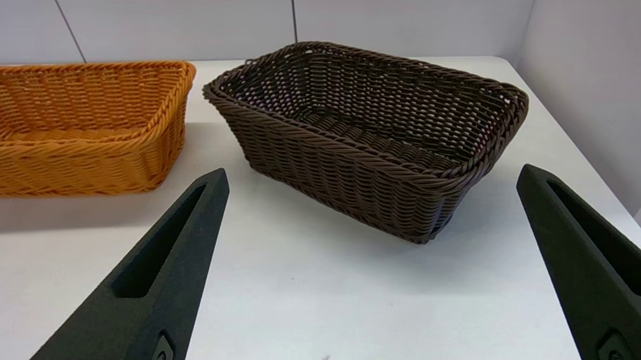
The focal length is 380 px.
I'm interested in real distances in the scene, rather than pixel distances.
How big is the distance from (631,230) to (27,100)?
718 mm

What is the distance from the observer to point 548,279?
304 millimetres

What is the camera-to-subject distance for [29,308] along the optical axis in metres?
0.32

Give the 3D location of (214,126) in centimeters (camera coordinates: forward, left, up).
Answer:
(54.2, 14.8, 7.5)

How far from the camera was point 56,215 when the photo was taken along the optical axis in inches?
16.13

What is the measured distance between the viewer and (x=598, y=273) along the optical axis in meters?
0.08

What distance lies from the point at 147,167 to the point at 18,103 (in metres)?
0.27

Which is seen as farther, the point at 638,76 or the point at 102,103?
the point at 102,103

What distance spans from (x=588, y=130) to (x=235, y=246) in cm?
46.3

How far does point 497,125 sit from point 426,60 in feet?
1.17

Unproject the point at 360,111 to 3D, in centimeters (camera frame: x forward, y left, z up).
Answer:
(48.9, -5.3, 8.8)

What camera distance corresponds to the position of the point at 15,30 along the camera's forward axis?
2.384 feet

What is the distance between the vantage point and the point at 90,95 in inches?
20.29

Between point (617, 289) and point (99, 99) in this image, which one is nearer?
point (617, 289)

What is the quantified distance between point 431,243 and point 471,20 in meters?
0.48

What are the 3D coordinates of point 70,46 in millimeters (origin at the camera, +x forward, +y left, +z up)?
(738, 465, 250)

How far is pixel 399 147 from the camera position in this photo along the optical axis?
456 mm

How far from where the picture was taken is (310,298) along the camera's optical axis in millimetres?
307

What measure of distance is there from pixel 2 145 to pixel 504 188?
0.50 metres

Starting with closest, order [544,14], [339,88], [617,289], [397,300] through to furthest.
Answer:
1. [617,289]
2. [397,300]
3. [339,88]
4. [544,14]

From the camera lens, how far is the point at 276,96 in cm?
48.6

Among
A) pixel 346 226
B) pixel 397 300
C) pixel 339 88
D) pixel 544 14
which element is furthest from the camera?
pixel 544 14

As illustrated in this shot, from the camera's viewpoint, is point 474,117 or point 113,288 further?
point 474,117
